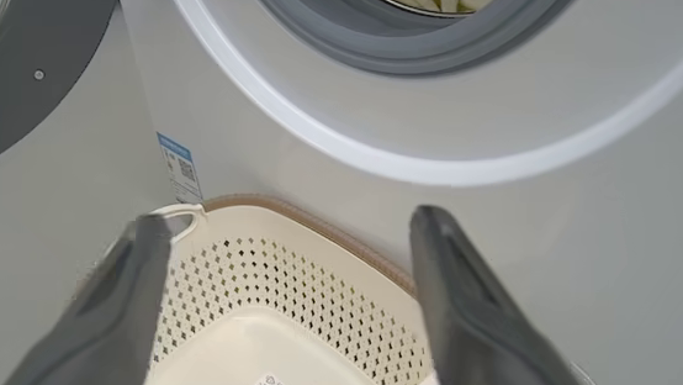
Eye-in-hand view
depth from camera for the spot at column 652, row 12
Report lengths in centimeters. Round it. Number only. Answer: 32
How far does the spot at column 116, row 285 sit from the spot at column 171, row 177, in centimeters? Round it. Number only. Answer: 69
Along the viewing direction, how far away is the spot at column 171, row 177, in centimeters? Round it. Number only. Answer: 76
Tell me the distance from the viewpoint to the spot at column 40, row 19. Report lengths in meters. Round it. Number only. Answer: 0.49
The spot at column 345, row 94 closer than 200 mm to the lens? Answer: no
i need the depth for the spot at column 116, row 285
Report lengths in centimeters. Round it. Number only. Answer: 9
